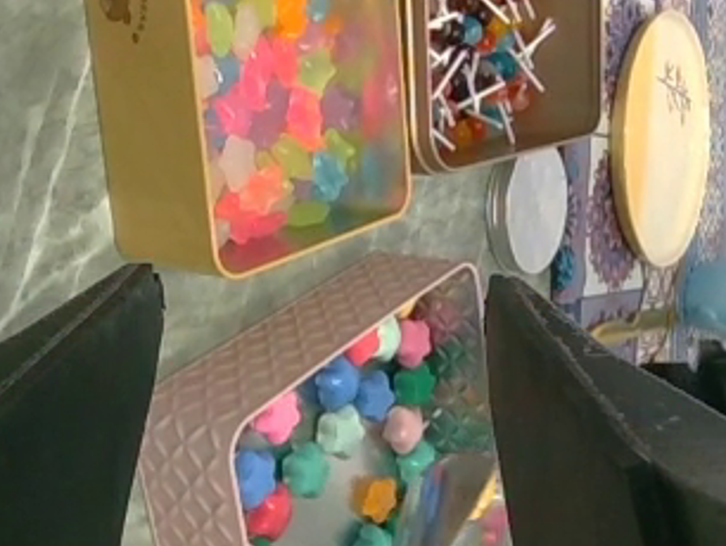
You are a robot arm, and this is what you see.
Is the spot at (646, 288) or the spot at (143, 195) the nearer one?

The spot at (143, 195).

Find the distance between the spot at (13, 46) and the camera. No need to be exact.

29 centimetres.

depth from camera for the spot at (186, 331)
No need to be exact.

36 centimetres.

